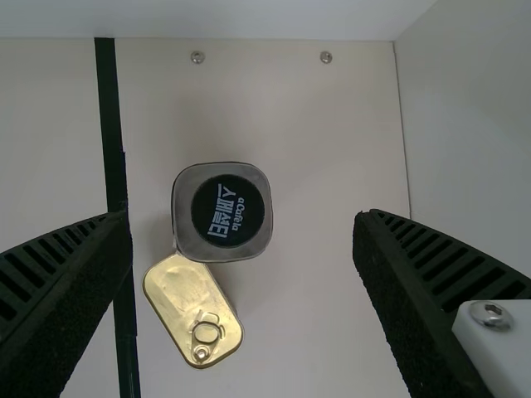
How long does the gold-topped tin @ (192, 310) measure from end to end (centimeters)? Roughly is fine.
10

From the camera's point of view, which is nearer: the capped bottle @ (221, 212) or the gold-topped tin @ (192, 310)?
capped bottle

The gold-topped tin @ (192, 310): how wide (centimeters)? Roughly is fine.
5

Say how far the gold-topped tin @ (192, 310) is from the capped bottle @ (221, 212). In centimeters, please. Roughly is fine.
15

